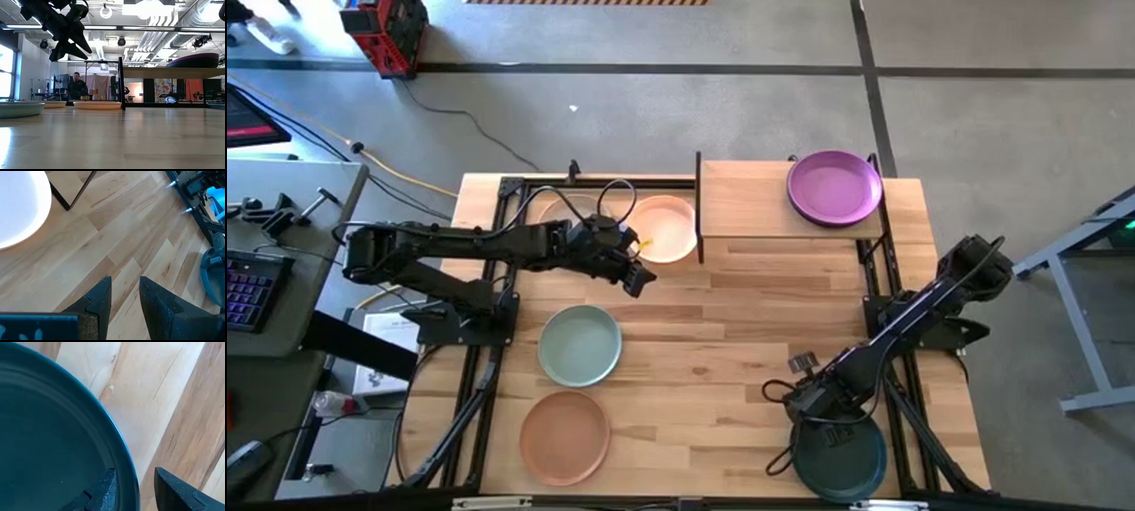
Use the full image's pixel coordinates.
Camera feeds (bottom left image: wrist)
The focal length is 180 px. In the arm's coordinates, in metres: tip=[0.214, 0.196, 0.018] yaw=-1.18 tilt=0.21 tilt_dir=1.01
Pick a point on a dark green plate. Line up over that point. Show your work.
Dark green plate: at (1, 438)
Where the gripper would land: (136, 461)
Offset right in the image ≈ -0.106 m
Offset up in the image ≈ 0.016 m
Image right, in the arm's axes = (cos(yaw), sin(yaw)) = (cos(-1.18), sin(-1.18)) = (0.381, -0.925)
Image up, in the arm's axes = (-sin(yaw), cos(yaw)) = (0.925, 0.381)
Move = offset right × image right + offset up × image up = -0.106 × (0.381, -0.925) + 0.016 × (0.925, 0.381) = (-0.026, 0.104) m
Goal = tip + move = (0.214, 0.196) + (-0.026, 0.104) = (0.188, 0.300) m
Distance to move = √((-0.026)² + 0.104²) = 0.107 m
Lined up already (within 0.02 m)? 0.107 ≥ 0.02, so no
